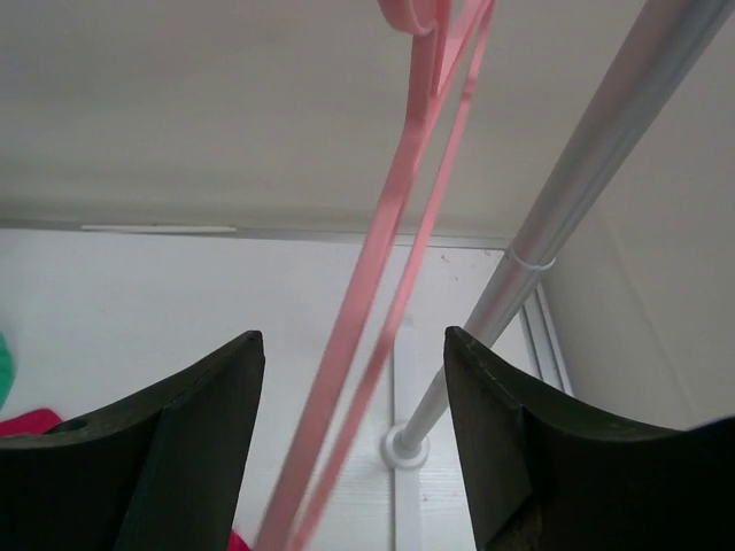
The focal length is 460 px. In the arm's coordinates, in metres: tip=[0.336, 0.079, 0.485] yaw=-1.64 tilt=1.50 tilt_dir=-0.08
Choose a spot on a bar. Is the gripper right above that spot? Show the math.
Bar: at (672, 31)
Going straight down, the gripper lands at: (324, 529)
Error right in the image ≈ 0.078 m
Error up in the image ≈ 0.051 m
Image right, in the arm's axes = (cos(yaw), sin(yaw)) = (cos(-1.64), sin(-1.64)) = (-0.069, -0.998)
Image up, in the arm's axes = (-sin(yaw), cos(yaw)) = (0.998, -0.069)
Move = error right * image right + error up * image up = 0.078 * (-0.069, -0.998) + 0.051 * (0.998, -0.069) = (0.046, -0.081) m
Goal = tip + move = (0.336, 0.079) + (0.046, -0.081) = (0.382, -0.002) m
Distance to move = sqrt(0.046^2 + (-0.081)^2) = 0.093 m
Lined up (within 0.02 m)? 0.093 >= 0.02, so no
